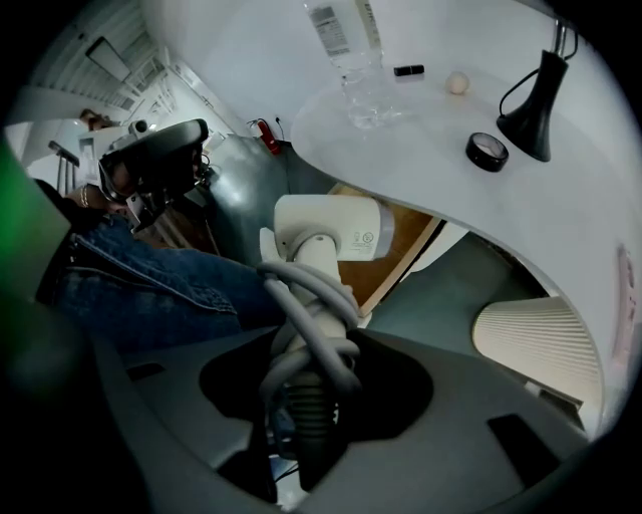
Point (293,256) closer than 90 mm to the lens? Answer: no
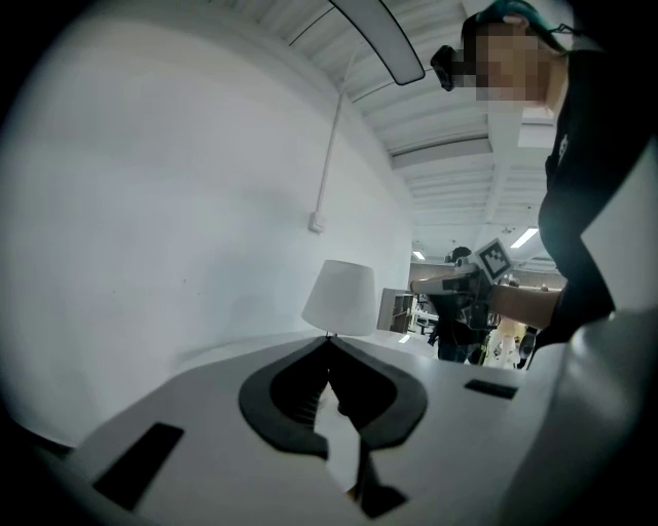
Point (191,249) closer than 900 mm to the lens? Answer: yes
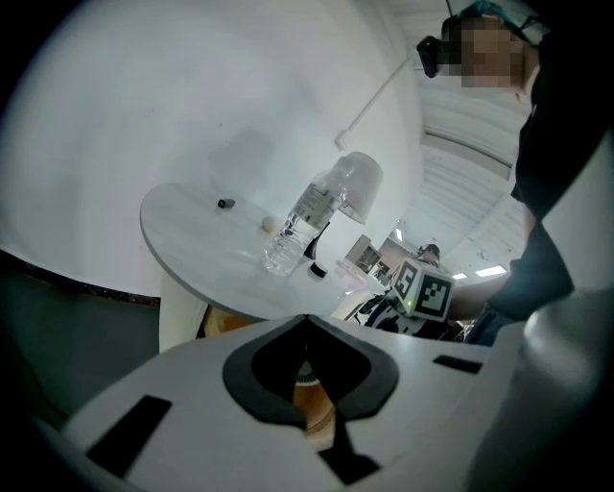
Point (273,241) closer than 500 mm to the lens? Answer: yes
